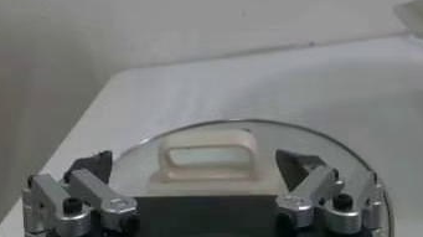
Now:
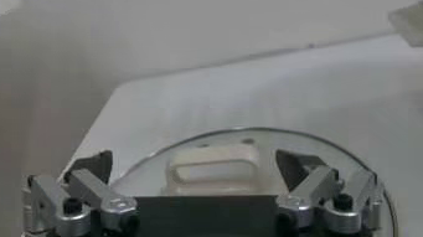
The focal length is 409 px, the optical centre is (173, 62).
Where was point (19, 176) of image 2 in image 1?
[8, 164]
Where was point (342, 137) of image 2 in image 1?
[340, 131]
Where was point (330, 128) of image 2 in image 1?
[327, 123]
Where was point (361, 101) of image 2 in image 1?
[360, 98]
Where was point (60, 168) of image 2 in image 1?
[50, 154]
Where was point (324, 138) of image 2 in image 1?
[321, 132]
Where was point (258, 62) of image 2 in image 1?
[257, 57]
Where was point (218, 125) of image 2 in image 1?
[214, 116]
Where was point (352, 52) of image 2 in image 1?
[353, 51]
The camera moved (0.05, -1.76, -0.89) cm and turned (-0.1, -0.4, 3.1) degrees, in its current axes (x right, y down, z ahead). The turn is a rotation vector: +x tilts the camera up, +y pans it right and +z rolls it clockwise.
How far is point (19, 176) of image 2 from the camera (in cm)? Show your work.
Match in image 1: (8, 164)
Lens distortion: small
With the camera's turn undone = (8, 164) rotated by (0.1, 0.4, -3.1) degrees = (17, 172)
Shift in y = 172 - 176 = -4 px, too small to triangulate
Depth ~ 89.0 cm
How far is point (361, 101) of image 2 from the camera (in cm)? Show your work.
Match in image 1: (360, 98)
Lens distortion: small
With the camera's turn undone = (360, 98) rotated by (0.1, 0.4, -3.1) degrees = (365, 87)
Shift in y = 87 - 101 = -14 px
Pixels from centre = 87 - 62 = 25 px
Depth = (focal length * move down - pixels from centre * move ahead) / shift = (409 * (-1.76) - 25 * (-0.89)) / (-14) = (-719.84 - (-22.25)) / (-14) = -697.59 / (-14) = 49.8 cm
